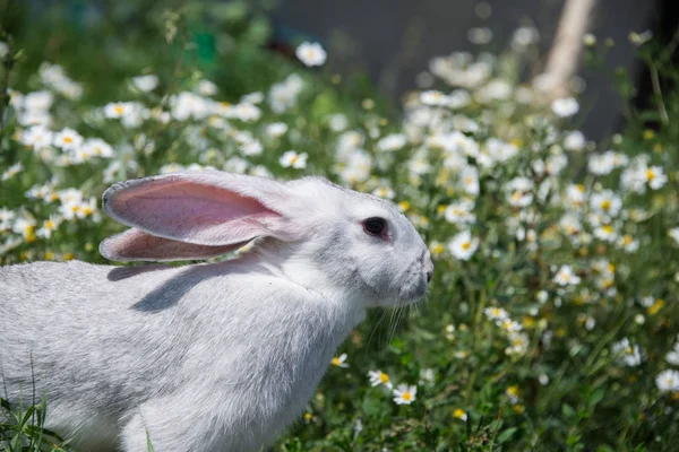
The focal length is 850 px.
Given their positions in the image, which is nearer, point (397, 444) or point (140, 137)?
point (397, 444)

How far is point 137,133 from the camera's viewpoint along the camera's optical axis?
3900 mm

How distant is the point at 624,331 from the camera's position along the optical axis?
341 centimetres

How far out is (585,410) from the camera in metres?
2.77

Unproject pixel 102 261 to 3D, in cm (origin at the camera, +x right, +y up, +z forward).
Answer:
(-88, -13, 314)

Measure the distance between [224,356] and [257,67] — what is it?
186 inches

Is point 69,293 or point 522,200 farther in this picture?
point 522,200

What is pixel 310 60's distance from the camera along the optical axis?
13.1 ft

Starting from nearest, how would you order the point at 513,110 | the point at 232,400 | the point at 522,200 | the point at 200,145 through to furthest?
the point at 232,400, the point at 522,200, the point at 200,145, the point at 513,110

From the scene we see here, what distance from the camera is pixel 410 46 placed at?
326 inches

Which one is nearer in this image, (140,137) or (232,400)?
(232,400)

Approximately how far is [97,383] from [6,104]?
1.33m

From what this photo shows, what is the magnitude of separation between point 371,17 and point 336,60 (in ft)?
3.91

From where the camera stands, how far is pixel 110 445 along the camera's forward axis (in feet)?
7.89

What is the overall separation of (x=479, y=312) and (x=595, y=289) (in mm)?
817

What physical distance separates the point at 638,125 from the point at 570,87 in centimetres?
269

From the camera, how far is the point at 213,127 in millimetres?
4141

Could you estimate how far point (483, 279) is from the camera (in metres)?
3.08

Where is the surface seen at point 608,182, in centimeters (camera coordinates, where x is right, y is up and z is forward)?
(145, 23, 455)

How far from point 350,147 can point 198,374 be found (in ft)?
8.39

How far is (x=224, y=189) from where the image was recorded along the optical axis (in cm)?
239

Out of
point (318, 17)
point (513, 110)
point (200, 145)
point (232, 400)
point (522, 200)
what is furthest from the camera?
point (318, 17)

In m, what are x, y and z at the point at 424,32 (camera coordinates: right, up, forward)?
(0.87, 1.97, 8.59)
